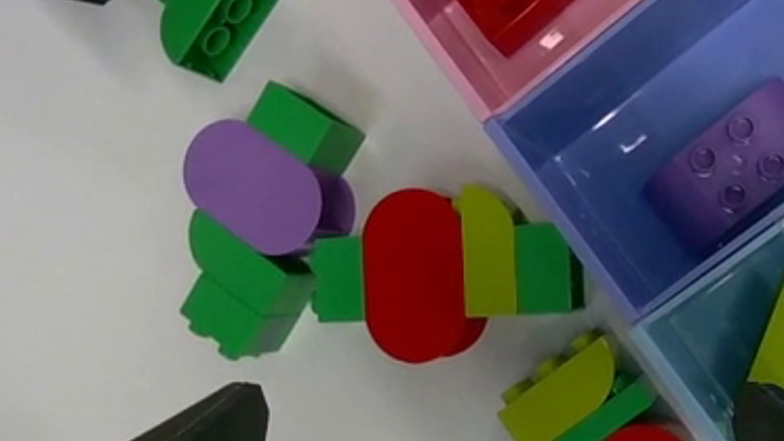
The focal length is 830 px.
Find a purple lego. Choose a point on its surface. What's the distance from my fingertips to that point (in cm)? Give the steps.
Where the fingertips would meet: pixel (497, 407), depth: about 14.9 cm
Purple lego: pixel (766, 140), depth: about 27.9 cm
Ahead = object depth - fingertip depth = 27.9 - 14.9 = 13.0 cm
Right of the fingertips: about 8.8 cm
Down from the fingertips: about -7.1 cm
Distance = sqrt(ahead^2 + right^2 + down^2) = sqrt(13.0^2 + 8.8^2 + (-7.1)^2) = 17.2 cm
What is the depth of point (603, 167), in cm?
31.1
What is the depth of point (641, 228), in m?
0.307
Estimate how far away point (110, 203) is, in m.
0.365
